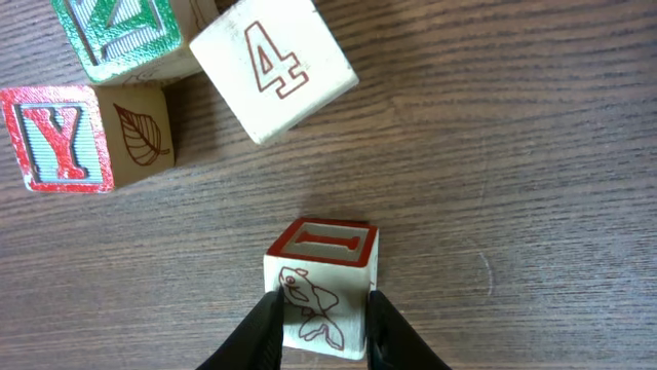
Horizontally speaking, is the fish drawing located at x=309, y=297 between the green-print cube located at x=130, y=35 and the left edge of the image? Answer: no
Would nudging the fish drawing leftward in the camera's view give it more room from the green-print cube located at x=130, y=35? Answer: no
